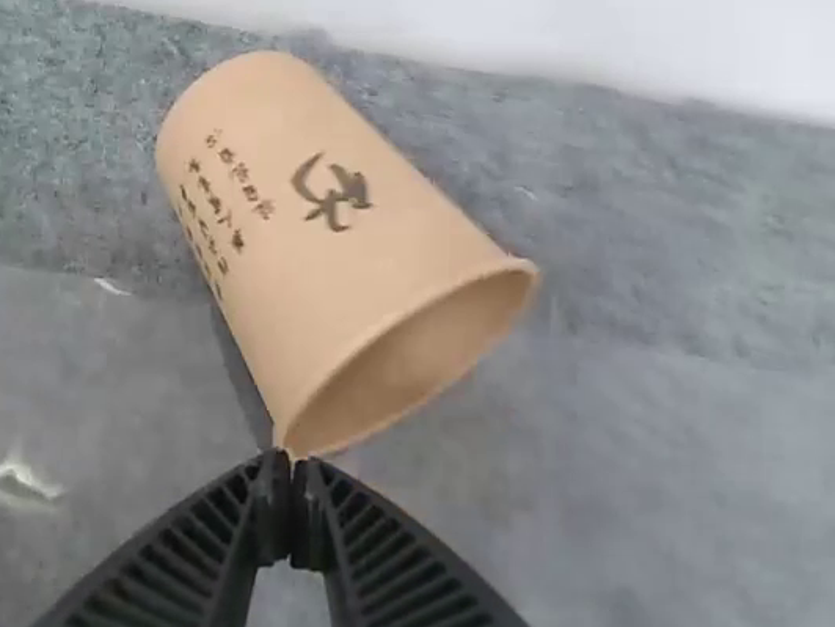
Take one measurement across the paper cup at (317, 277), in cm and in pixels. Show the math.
Physical span ~ 10.3 cm
Edges: (159, 136), (443, 389)
Apparent span = sqrt((443 - 159)**2 + (389 - 136)**2) = 380 px
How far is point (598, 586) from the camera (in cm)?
20.2
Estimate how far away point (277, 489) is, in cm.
12.4
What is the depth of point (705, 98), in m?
0.256
